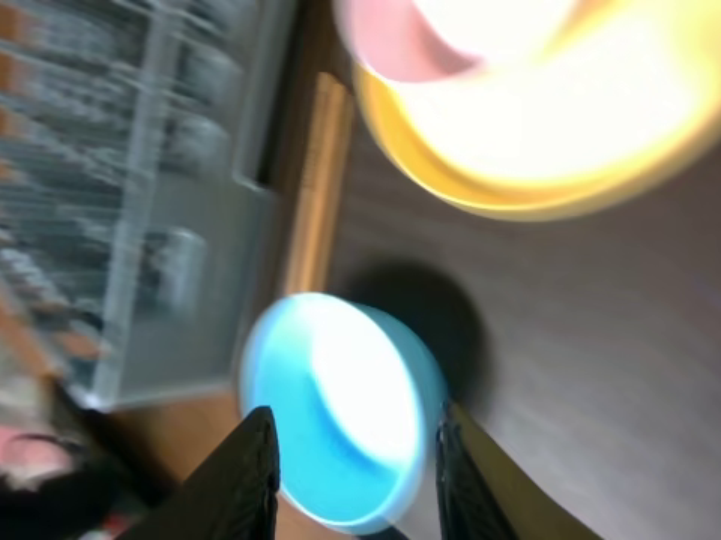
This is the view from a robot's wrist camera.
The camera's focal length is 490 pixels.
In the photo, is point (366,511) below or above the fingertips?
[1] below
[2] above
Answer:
1
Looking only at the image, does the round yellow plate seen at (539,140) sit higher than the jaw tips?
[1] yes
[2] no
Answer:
1
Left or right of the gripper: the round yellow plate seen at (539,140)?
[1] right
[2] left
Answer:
1
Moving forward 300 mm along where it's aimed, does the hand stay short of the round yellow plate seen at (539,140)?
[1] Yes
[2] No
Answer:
2
